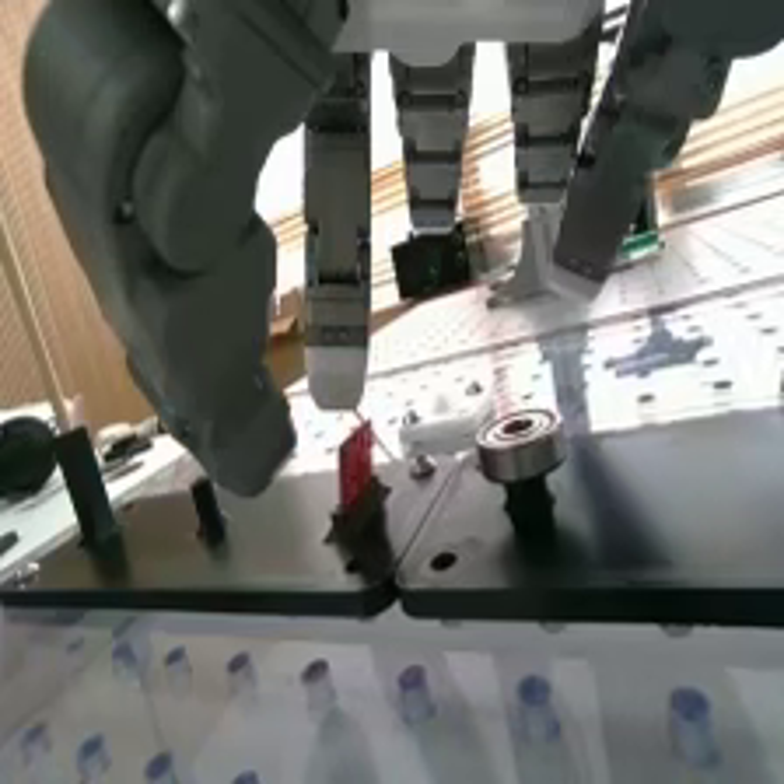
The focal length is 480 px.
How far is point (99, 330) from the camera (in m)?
2.663
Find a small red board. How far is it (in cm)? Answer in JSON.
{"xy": [355, 463], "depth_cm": 15.8}
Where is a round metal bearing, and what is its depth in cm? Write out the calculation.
Position in the image: (530, 446)
Edges: (480, 460), (563, 432)
Apparent span = √((563 − 480)² + (460 − 432)²) = 88 px
Real span ≈ 2.2 cm
Depth = focal length × real span / apparent span = 480 × 2.2 / 88 = 12.0 cm
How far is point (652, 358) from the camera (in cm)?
22.3
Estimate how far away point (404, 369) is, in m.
0.392
